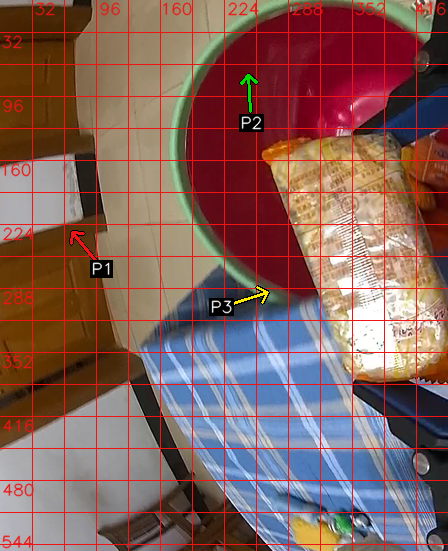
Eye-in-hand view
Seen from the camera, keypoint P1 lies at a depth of 61.2in.
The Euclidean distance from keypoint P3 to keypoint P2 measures 7.6in.
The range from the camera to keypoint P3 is 10.5in.
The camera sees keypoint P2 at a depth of 9.4in.
